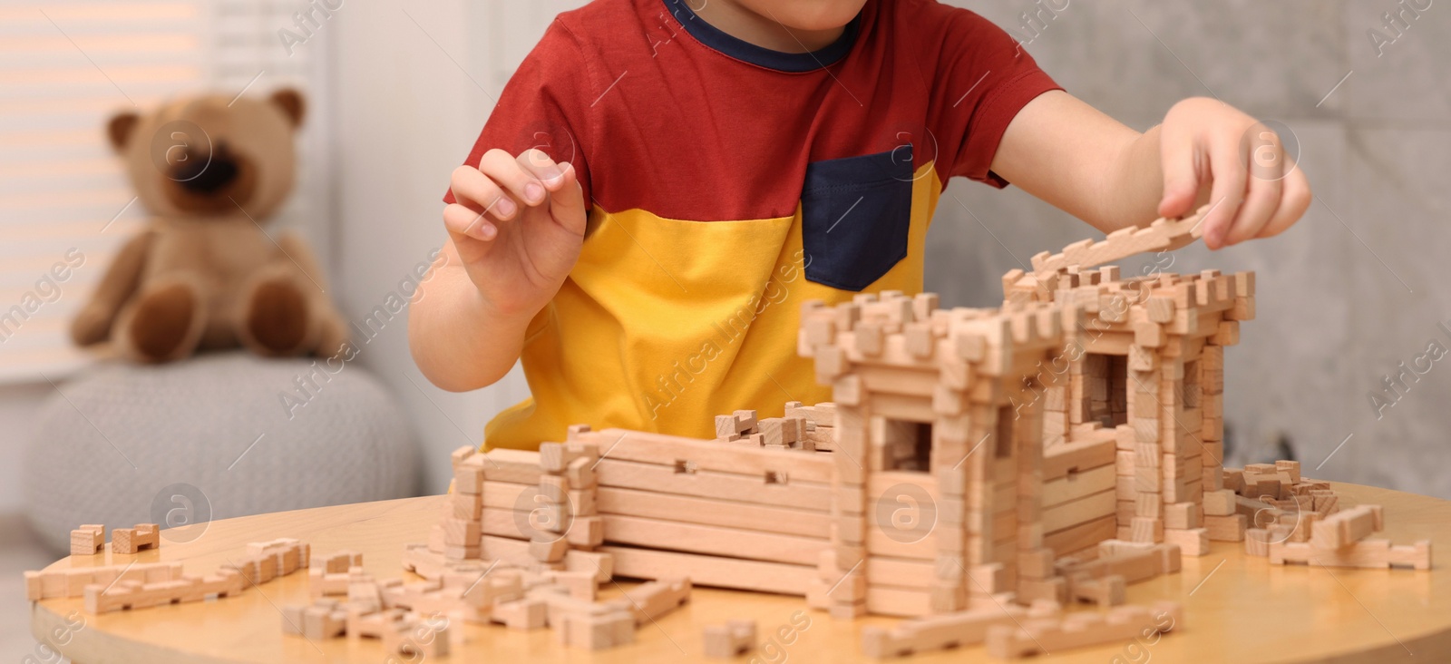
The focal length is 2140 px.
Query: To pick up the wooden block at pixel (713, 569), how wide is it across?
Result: Approximately 1.5 centimeters.
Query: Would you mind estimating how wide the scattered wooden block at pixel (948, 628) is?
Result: Approximately 1.6 centimeters.
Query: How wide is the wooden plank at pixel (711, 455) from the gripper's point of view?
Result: Approximately 1.5 centimeters.
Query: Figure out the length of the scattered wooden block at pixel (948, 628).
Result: Approximately 9.3 centimeters.
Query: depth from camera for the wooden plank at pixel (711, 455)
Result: Approximately 109.8 centimeters.
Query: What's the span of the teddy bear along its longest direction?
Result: Approximately 29.0 centimeters.
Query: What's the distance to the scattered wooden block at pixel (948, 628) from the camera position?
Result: Approximately 100.1 centimeters.
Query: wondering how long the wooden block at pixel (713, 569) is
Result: Approximately 15.0 centimeters.
